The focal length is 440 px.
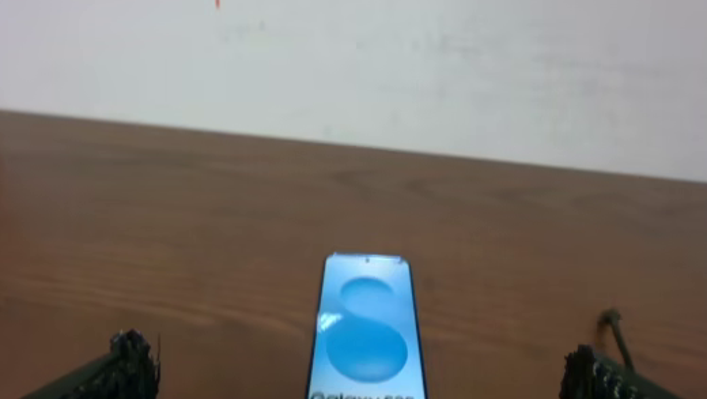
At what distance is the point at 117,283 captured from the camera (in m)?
0.342

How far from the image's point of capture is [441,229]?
44.7 cm

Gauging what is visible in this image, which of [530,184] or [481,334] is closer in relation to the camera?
[481,334]

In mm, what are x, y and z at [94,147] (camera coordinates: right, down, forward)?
(-314, -62, 540)

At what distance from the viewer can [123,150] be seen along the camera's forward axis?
1.769 feet

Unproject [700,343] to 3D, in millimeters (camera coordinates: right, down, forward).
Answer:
(273, 113, 336)

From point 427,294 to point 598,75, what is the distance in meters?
0.385

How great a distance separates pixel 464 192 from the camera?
0.520 metres

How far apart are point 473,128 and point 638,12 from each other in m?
0.224

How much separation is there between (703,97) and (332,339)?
57.3 centimetres

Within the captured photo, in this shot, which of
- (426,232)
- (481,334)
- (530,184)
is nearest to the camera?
(481,334)

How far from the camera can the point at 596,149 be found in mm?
593

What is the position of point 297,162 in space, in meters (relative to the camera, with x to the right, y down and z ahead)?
(-0.069, -0.045, 0.547)

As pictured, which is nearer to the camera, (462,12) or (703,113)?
(462,12)

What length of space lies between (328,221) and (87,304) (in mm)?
216

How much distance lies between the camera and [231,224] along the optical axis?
16.73 inches

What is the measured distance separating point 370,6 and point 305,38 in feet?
0.282

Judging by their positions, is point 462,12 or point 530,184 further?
point 530,184

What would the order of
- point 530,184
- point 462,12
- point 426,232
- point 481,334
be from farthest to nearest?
1. point 530,184
2. point 462,12
3. point 426,232
4. point 481,334

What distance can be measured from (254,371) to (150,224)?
0.202 meters

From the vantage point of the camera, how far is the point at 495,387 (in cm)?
28.7

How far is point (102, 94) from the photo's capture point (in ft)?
1.920

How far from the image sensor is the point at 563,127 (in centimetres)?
58.0
